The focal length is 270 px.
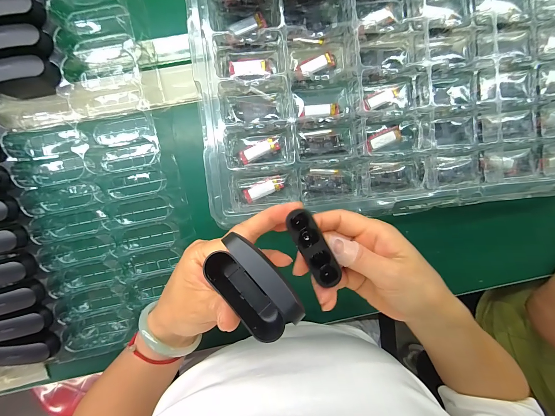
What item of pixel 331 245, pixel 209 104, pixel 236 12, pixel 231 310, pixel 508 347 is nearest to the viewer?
pixel 231 310

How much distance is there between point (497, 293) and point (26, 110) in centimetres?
77.9

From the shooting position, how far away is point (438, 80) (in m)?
0.303

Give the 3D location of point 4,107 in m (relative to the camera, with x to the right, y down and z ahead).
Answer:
(-0.296, -0.109, 0.289)

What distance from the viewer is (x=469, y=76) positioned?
295 millimetres

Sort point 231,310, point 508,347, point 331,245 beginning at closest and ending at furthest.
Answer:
point 231,310, point 331,245, point 508,347

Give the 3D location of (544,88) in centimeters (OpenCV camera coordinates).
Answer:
(30.1, -13.6, 30.2)

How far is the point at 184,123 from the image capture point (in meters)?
0.314

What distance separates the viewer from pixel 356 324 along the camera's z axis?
15.12 inches

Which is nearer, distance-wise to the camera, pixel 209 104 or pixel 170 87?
pixel 209 104

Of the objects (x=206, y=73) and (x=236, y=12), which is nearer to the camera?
(x=206, y=73)

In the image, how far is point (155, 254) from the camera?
32.3 cm

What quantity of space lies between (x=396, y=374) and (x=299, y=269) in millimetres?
137

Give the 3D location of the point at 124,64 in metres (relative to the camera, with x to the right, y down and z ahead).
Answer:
(-0.173, -0.163, 0.302)

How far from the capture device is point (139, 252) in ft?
1.048

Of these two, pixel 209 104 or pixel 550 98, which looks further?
pixel 550 98

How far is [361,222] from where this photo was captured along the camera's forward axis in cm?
22.3

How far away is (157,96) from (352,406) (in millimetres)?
351

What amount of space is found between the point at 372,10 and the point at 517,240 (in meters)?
0.365

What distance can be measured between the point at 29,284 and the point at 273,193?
0.281m

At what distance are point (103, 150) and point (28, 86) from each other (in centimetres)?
8.8

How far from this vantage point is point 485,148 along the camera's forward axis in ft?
0.969

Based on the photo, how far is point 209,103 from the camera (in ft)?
0.818
